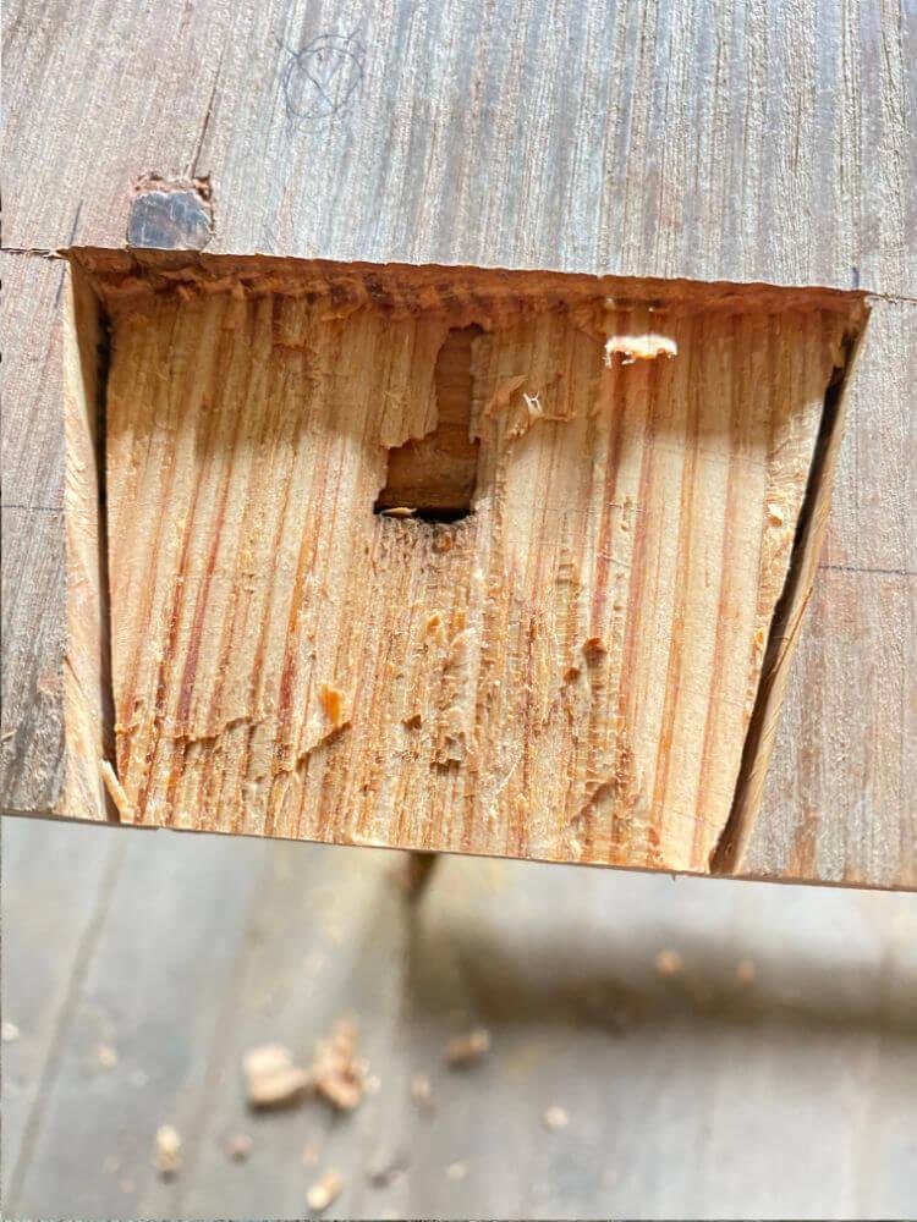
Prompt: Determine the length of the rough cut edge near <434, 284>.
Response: 0.100 metres

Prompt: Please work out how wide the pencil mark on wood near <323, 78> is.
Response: 0.010 metres

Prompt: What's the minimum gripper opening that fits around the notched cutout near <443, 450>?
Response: 0.011 metres

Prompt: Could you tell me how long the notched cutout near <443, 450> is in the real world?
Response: 0.026 metres

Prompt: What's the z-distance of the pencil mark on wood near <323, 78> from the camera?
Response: 0.189 metres

